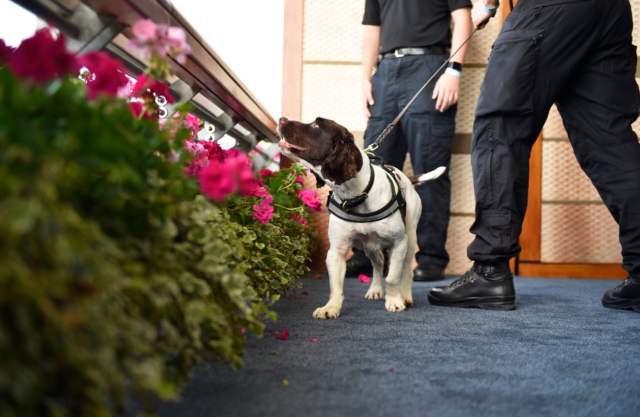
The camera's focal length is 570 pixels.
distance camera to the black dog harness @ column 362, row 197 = 1.91m.
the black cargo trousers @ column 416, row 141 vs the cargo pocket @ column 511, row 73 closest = The cargo pocket.
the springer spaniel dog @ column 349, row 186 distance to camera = 1.91m.
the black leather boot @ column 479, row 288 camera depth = 2.04m.
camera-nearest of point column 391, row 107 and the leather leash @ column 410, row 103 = The leather leash @ column 410, row 103.
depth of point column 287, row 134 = 1.97m.
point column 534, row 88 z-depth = 1.91m.
